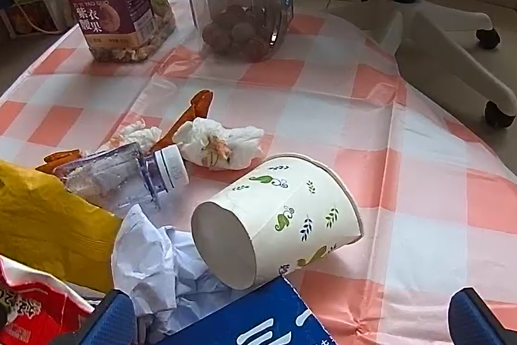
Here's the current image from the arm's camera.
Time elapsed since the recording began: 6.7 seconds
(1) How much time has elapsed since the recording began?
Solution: A total of 6.7 seconds has elapsed since the recording began.
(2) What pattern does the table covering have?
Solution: The table covering has a red and white checked pattern.
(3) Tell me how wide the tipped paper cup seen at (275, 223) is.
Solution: I'd say 6.2 cm.
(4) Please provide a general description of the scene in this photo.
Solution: The photo shows a covered table scattered with litter, including an overturned cup, a clear plastic bottle, crumpled paper and colourful packaging. Two containers of food stand towards the back, and the wheeled base of a chair is visible beyond the table. The dark tips of a gripper appear along the bottom edge.
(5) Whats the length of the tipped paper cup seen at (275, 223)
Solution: About 9.3 cm.
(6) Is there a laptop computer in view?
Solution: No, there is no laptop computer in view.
